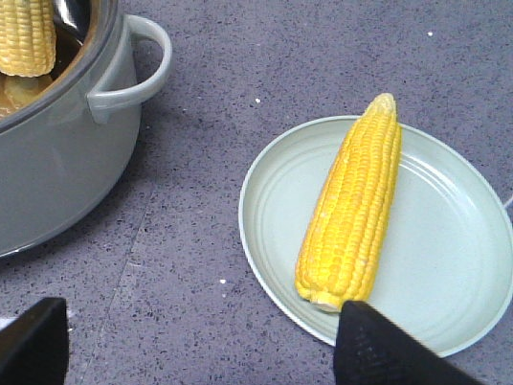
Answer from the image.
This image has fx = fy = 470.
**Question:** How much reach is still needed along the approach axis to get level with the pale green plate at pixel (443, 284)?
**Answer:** about 0.198 m

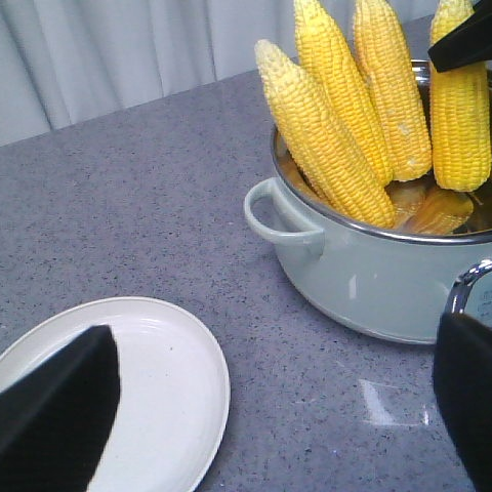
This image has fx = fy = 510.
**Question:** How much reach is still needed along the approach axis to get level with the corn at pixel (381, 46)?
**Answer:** about 0.353 m

